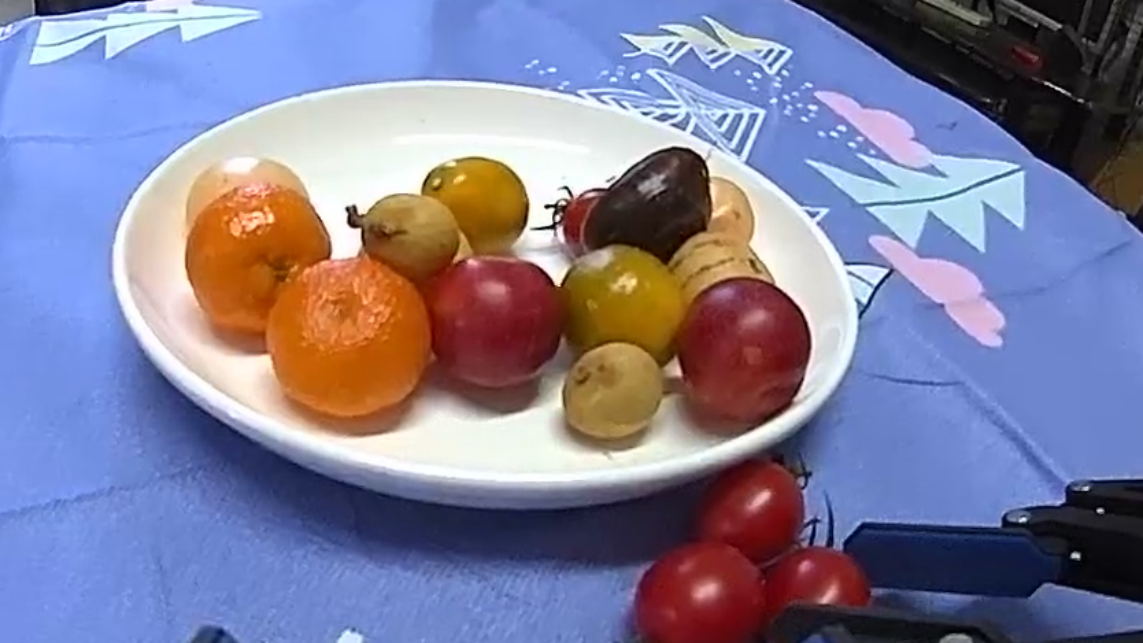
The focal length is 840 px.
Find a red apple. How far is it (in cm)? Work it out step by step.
Pixel: (499, 310)
Edge pixels: (485, 256), (507, 386)
Size in pixels = √((507 − 485)² + (386 − 256)²) = 132 px
Physical size ≈ 3.7 cm
Distance from the camera = focal length × physical size ÷ size in pixels = 840 × 3.7 ÷ 132 = 23.5 cm
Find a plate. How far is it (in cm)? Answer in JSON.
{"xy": [362, 144], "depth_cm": 34.4}
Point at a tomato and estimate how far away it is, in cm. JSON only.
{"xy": [696, 608], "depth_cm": 18.3}
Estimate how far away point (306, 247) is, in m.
0.237
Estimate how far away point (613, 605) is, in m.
0.205
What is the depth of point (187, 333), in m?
0.242
